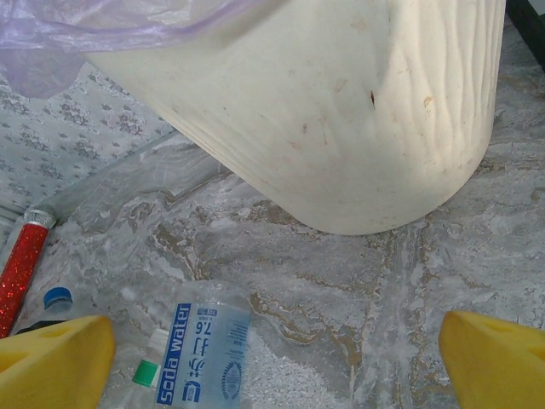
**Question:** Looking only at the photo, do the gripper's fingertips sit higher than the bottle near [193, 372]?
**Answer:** yes

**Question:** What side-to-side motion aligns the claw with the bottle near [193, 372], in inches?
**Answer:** left 2.4 in

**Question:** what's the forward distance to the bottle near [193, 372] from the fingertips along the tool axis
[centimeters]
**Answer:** 10.1 cm

